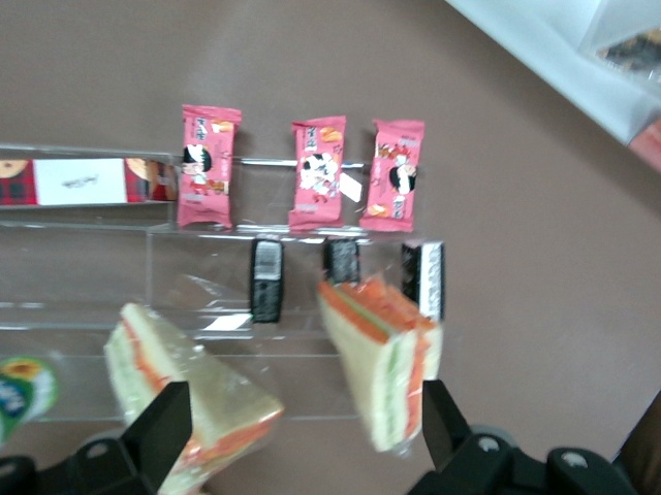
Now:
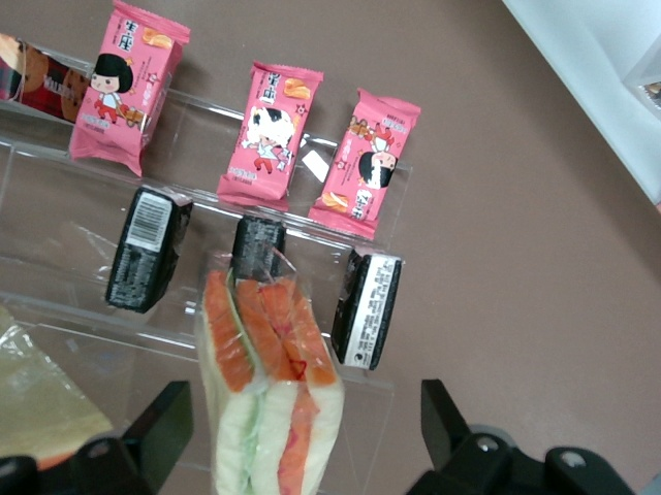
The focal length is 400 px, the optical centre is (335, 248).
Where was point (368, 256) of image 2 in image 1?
[419, 246]
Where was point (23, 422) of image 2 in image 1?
[242, 402]
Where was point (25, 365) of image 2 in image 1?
[224, 371]
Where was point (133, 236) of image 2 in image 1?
[259, 273]
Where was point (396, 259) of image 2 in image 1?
[440, 243]
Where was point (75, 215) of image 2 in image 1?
[182, 267]
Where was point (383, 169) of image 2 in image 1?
[408, 177]
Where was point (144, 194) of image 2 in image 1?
[259, 243]
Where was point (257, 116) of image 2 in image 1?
[307, 162]
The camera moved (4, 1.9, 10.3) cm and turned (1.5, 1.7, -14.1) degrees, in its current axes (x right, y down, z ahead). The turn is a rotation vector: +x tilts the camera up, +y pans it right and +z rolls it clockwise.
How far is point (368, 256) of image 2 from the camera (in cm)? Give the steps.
Match in image 1: (419, 246)
Lens distortion: small
Without the rotation = (419, 246) rotated by (-1.5, -1.7, 14.1) degrees = (404, 275)
Parallax in x = 404 − 368 = 36 px
Pixels from centre = 404 − 335 = 69 px
Depth = (focal length × move right − pixels from centre × move ahead) ÷ parallax = (400 × 4 − 69 × 10.3) ÷ 36 = (1600 − 710.7) ÷ 36 = 889.3 ÷ 36 = 24.7 cm
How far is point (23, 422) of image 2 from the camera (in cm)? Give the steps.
Match in image 1: (242, 402)
Lens distortion: small
Without the rotation = (242, 402) rotated by (-1.5, -1.7, 14.1) degrees = (192, 386)
Parallax in x = 192 − 23 = 169 px
Pixels from centre = 192 − 335 = -143 px
Depth = (focal length × move right − pixels from centre × move ahead) ÷ parallax = (400 × 4 − (-143) × 10.3) ÷ 169 = (1600 − (-1472.9)) ÷ 169 = 3072.9 ÷ 169 = 18.2 cm
